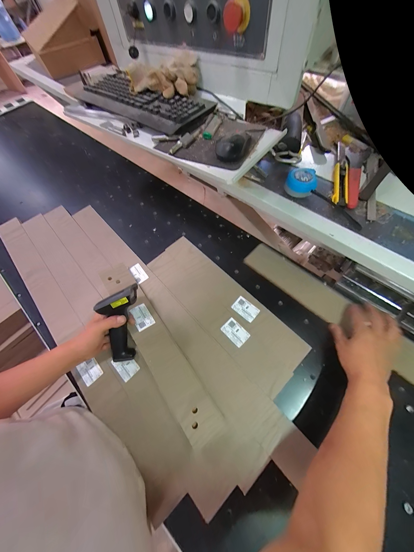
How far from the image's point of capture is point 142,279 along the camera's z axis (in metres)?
0.54

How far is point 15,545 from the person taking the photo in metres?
0.16

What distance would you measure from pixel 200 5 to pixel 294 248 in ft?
3.46

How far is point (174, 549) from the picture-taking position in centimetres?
31.4

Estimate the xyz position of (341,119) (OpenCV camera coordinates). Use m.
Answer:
(0.398, -0.463, 0.585)

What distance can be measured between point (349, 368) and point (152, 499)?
0.41m

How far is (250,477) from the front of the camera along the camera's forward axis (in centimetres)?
34.4

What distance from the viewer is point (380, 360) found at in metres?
0.36

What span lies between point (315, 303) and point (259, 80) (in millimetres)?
520

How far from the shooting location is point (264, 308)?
479 mm

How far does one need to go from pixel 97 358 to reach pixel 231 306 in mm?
328

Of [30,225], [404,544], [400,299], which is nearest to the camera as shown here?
[404,544]

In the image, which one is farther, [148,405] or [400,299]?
[400,299]

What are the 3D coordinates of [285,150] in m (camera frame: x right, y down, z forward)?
(0.195, -0.313, 0.494)

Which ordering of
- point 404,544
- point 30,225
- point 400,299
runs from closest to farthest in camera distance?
1. point 404,544
2. point 400,299
3. point 30,225

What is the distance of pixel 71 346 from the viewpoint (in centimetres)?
39.2

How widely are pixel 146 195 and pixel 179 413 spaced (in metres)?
0.66

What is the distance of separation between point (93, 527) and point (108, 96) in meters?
0.88

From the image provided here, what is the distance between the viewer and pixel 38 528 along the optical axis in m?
0.18

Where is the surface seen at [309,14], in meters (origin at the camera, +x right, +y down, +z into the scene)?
(0.169, -0.432, 0.326)

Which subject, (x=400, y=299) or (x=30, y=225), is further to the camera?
(x=30, y=225)

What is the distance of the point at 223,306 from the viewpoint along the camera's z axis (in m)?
0.50

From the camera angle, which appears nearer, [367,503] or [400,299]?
[367,503]
